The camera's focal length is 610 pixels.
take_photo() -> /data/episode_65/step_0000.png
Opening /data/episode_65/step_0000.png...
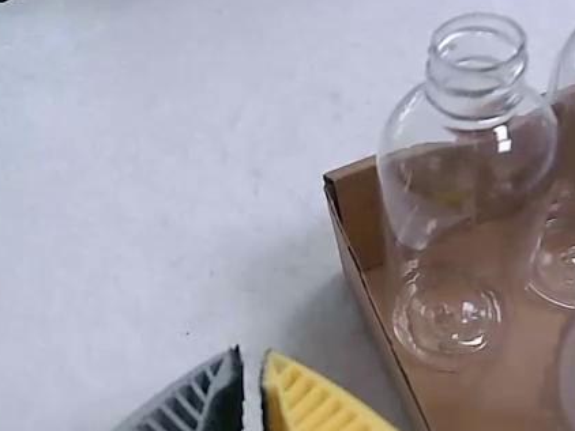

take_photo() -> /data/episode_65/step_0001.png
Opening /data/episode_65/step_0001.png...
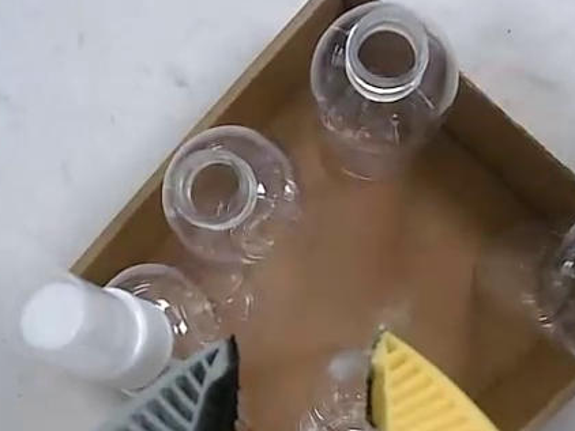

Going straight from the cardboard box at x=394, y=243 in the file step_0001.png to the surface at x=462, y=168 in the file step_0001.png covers 1.7 in.
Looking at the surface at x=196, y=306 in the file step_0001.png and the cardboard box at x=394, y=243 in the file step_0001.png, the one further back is the cardboard box at x=394, y=243 in the file step_0001.png.
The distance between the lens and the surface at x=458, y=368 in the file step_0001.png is 10.2 in.
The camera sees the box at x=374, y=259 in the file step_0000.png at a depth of 9.0 in.
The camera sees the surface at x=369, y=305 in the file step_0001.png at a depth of 10.4 in.
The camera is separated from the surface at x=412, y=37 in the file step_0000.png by 12.6 in.
